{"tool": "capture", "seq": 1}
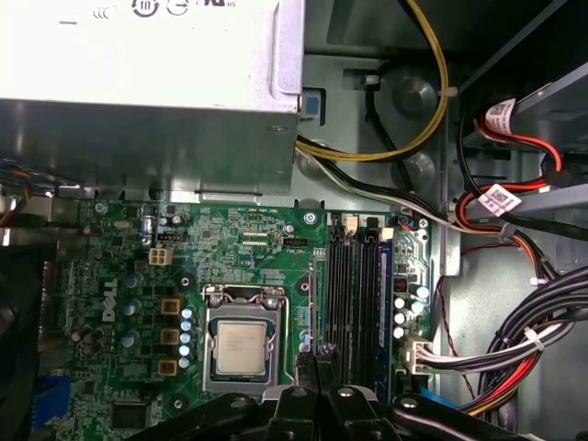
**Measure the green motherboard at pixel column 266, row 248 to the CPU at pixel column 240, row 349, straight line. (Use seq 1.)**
6.4 cm

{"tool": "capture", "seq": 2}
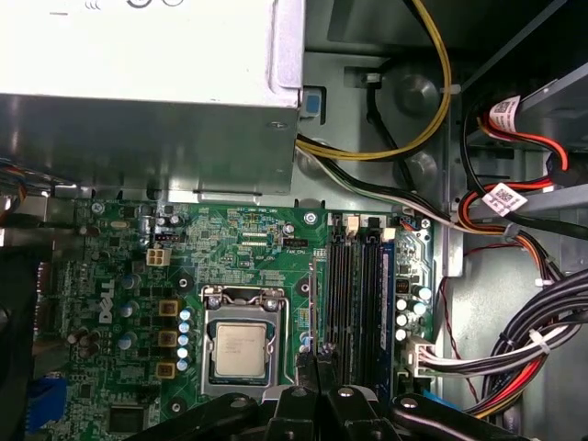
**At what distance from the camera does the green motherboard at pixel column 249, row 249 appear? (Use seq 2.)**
22.6 cm

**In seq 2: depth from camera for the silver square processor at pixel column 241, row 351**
21.6 cm

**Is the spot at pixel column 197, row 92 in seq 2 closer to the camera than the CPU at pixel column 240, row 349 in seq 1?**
Yes

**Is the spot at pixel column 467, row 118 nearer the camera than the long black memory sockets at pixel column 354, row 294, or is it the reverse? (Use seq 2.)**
The spot at pixel column 467, row 118

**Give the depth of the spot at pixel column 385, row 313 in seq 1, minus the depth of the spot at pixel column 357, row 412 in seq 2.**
11.0 cm

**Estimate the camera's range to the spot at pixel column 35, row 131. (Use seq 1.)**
11.8 cm

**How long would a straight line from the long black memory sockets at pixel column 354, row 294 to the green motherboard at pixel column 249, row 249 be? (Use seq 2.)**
7.0 cm

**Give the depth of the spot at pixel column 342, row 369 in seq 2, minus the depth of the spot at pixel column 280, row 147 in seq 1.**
9.4 cm

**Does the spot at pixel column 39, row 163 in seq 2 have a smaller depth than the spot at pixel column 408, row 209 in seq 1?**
Yes

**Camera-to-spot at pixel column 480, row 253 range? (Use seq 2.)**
24.4 cm

